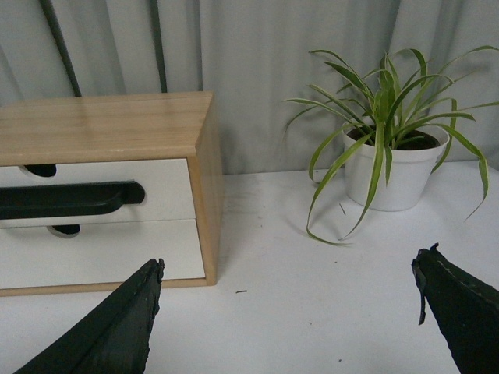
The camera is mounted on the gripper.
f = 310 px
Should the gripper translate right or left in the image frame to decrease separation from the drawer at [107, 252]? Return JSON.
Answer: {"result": "left"}
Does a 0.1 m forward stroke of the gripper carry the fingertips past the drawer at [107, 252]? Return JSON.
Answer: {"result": false}
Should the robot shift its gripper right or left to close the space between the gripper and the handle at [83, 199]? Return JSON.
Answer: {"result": "left"}
